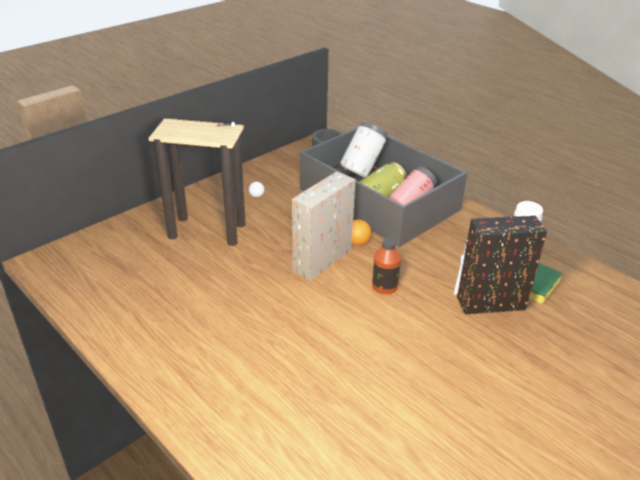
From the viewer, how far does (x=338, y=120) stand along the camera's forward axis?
14.123 ft

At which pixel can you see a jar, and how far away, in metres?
(364, 149), 1.734 metres

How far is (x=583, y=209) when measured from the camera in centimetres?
348.0

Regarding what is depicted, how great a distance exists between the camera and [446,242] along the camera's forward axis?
1.688 m

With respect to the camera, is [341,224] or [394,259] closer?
[394,259]

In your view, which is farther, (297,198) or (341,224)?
(341,224)

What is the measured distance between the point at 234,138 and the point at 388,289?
1.638ft

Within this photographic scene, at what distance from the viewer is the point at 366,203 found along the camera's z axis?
1.693m

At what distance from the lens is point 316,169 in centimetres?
179.3

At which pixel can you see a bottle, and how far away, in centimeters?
(386,268), 147.2 centimeters

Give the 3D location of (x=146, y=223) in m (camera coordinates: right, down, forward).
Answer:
(-0.460, -0.044, 1.734)

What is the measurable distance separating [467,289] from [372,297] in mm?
217

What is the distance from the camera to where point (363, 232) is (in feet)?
5.361

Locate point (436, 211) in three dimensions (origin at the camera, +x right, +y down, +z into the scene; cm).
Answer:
(30.6, -7.5, 171.9)

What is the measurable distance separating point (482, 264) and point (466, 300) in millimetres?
104

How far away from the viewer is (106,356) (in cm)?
134.4

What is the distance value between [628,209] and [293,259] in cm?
258.5

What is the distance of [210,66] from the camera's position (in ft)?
16.519

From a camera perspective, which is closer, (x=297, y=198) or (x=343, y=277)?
(x=297, y=198)
